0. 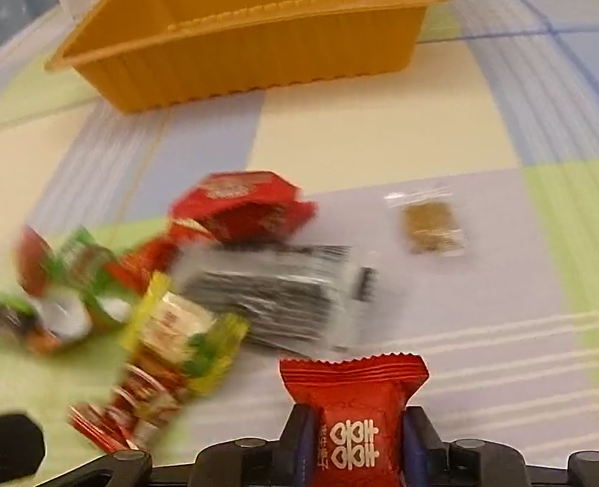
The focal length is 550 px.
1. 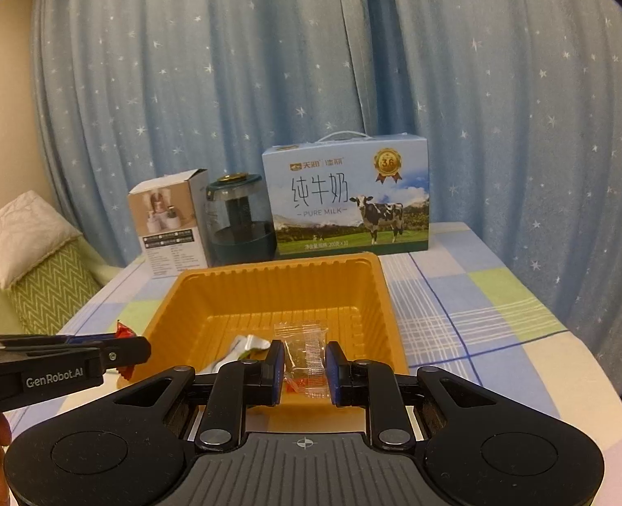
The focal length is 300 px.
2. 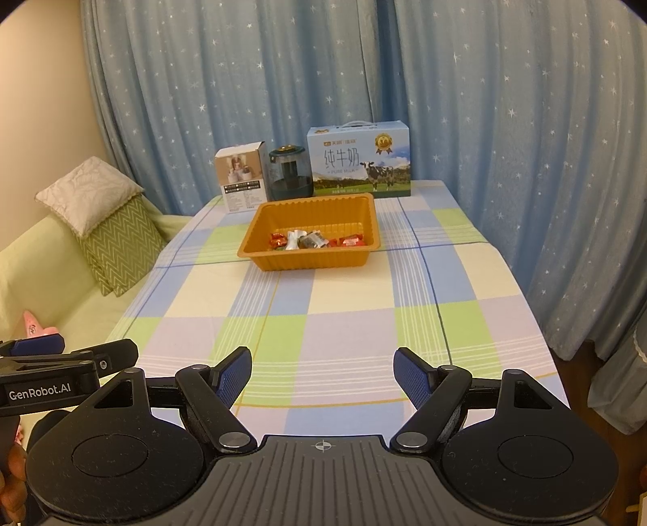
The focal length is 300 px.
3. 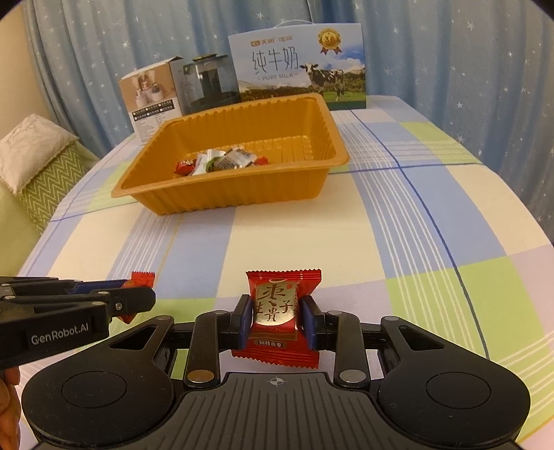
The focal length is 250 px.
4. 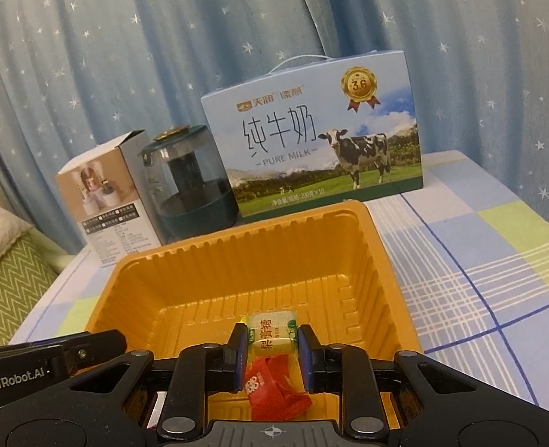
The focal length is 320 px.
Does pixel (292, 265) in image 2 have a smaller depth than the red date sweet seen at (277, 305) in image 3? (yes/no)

no

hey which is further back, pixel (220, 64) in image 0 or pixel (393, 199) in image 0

pixel (220, 64) in image 0

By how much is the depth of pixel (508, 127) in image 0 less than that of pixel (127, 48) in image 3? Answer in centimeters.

38.9 cm

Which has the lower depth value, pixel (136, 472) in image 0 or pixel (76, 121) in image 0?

pixel (136, 472) in image 0

